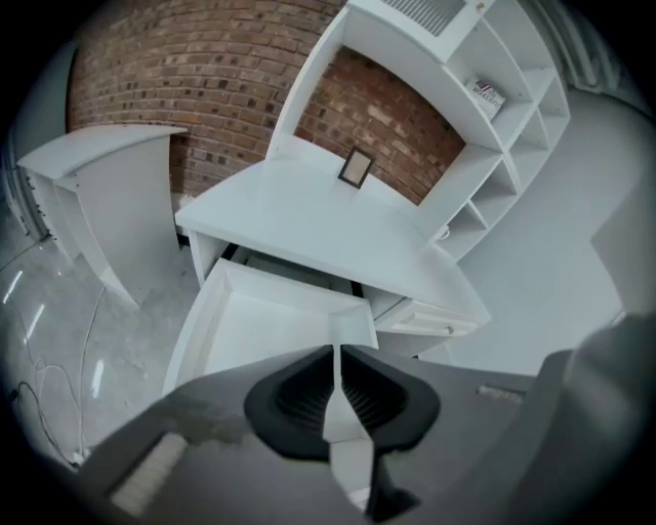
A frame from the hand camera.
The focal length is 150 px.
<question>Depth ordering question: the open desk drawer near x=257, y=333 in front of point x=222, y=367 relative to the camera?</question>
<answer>No</answer>
